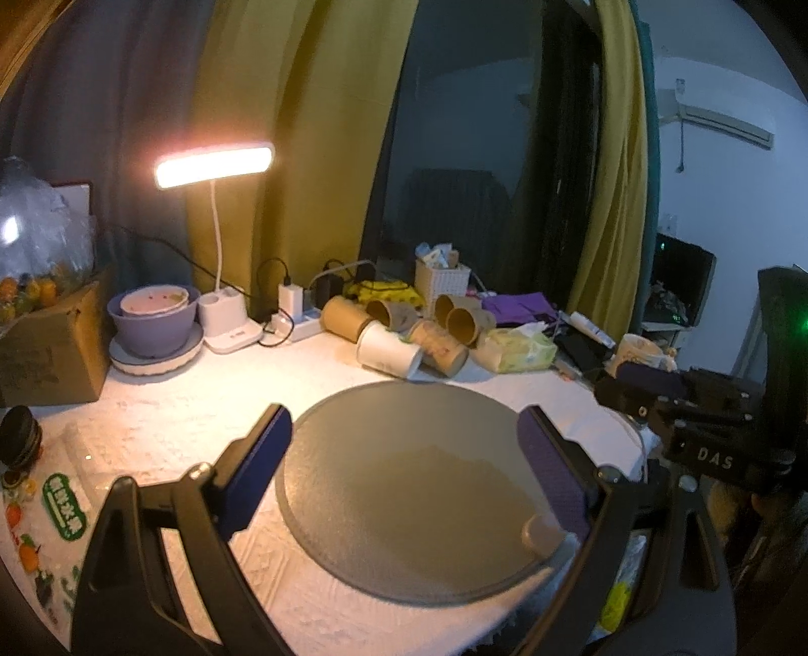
With the origin at the white cup at pixel [380, 349] and x increasing to the right in the image, is the desk lamp at pixel [228, 329]'s x coordinate negative or positive?

negative

To move the view from the white cup at pixel [380, 349] over to the desk lamp at pixel [228, 329], should the camera pan left or right?

left

To push the plate at pixel [152, 367] off the farther of the photo's left and right edges, which side of it do I poke, right or left?

left

